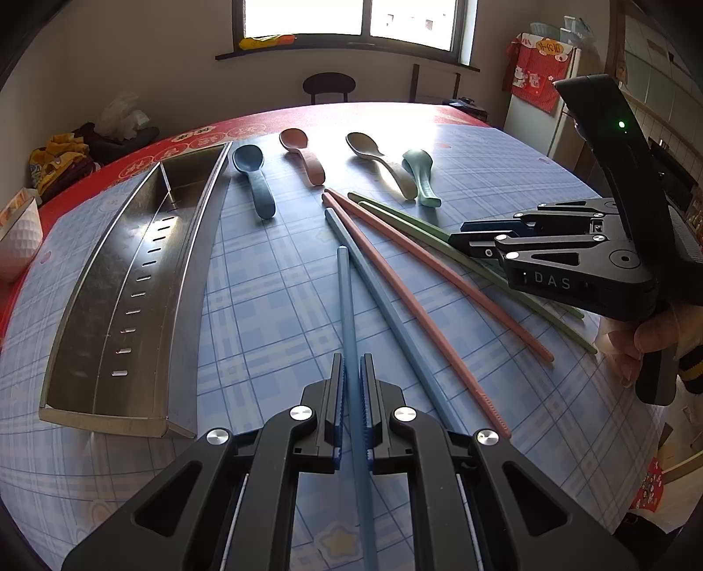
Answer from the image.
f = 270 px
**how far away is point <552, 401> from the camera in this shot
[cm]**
11.6 centimeters

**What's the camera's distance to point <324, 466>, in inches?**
2.5 inches

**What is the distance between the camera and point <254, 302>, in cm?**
15.6 centimeters

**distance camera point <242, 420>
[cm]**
11.1 centimeters

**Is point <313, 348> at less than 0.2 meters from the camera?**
yes

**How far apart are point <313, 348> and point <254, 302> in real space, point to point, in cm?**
4.9 centimeters

